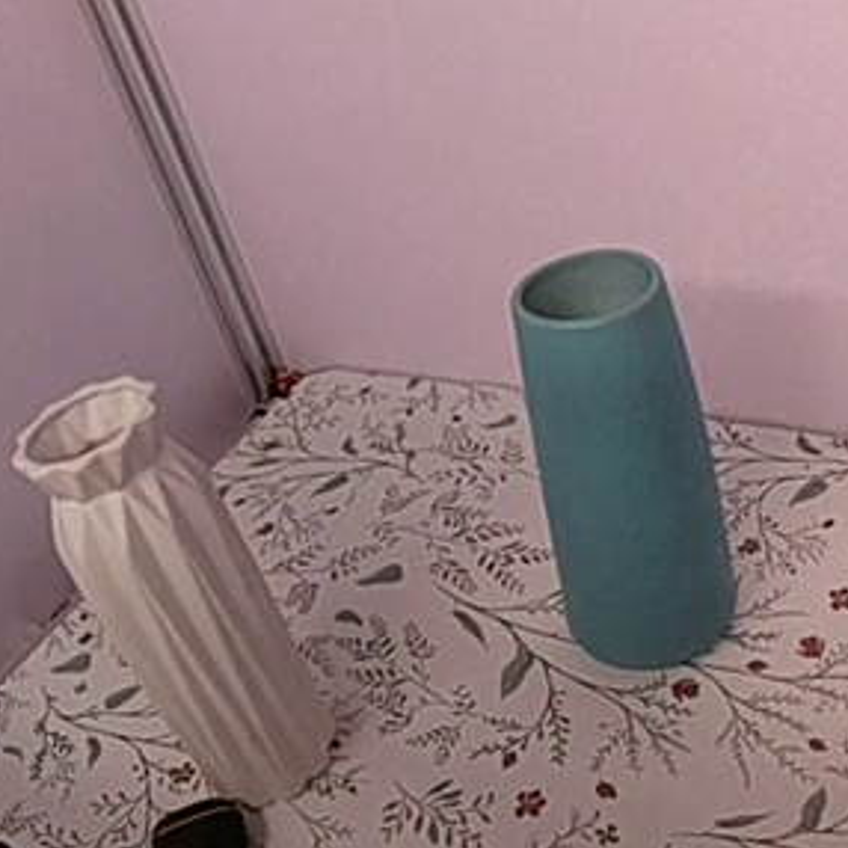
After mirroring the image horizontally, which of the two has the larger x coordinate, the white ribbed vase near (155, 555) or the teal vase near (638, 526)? the white ribbed vase
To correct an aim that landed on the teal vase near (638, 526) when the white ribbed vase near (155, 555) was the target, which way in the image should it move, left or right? left
